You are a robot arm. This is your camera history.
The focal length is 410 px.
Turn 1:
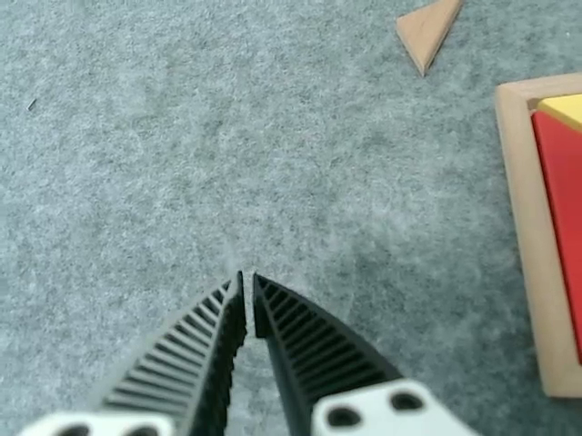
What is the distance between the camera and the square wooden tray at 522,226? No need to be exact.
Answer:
~0.16 m
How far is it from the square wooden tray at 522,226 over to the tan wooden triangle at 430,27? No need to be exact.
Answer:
~0.11 m
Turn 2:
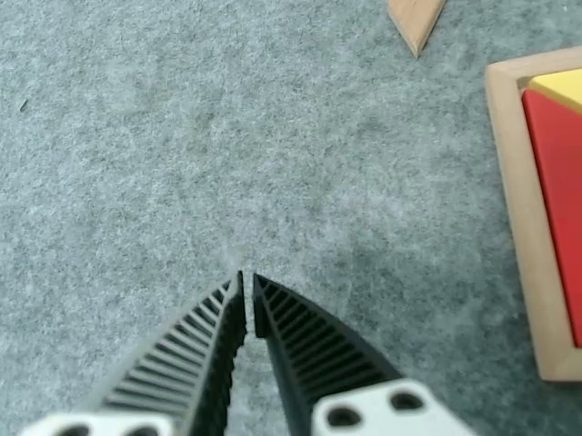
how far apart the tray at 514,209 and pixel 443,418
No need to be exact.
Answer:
~0.10 m
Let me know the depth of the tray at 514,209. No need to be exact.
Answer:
~0.15 m
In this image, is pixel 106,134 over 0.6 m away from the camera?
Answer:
no
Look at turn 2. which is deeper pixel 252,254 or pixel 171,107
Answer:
pixel 171,107
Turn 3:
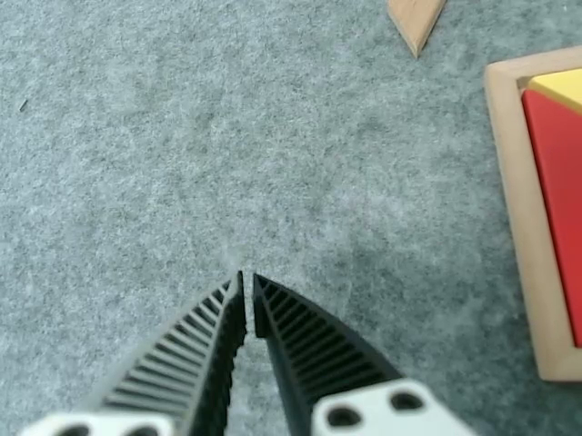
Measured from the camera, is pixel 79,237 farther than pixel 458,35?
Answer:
yes
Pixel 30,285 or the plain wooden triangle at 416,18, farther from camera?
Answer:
pixel 30,285
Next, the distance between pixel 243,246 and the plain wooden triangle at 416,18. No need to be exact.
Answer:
~0.13 m
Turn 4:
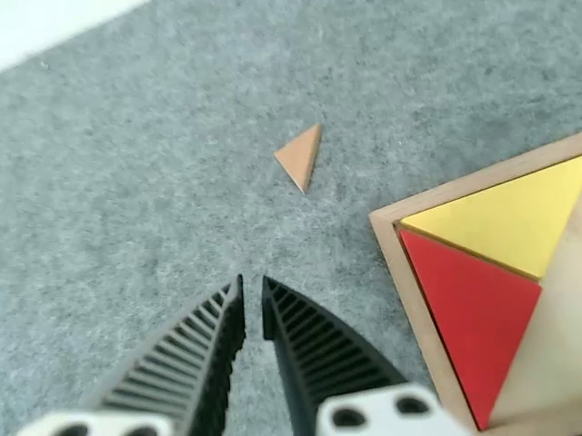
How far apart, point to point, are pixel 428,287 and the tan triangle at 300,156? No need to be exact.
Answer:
~0.10 m
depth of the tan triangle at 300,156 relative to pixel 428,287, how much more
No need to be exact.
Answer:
~0.05 m
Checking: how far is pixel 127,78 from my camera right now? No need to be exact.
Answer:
~0.32 m
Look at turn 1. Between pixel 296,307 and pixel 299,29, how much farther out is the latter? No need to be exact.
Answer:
~0.12 m
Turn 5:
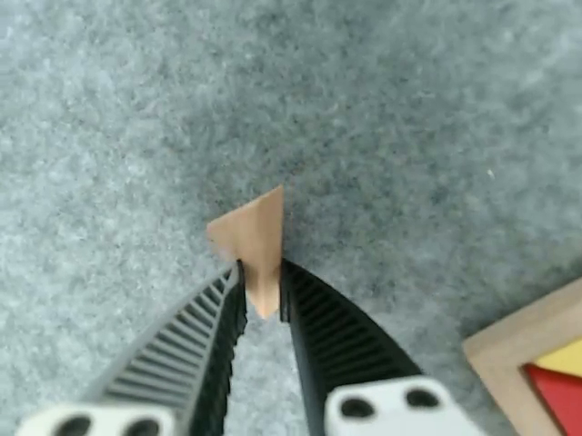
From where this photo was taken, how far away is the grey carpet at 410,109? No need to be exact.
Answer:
~0.12 m
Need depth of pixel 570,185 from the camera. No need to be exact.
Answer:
~0.12 m
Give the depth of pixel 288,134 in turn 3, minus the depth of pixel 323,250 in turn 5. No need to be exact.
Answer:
0.06 m
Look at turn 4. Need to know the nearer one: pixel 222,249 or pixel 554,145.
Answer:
pixel 554,145
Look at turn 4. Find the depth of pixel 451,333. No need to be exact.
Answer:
~0.19 m
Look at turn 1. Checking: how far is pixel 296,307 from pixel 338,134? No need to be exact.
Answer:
~0.12 m
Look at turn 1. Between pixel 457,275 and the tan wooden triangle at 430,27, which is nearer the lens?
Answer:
pixel 457,275
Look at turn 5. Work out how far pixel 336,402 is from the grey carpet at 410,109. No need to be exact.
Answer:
~0.09 m
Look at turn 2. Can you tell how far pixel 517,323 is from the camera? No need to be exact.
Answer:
~0.14 m
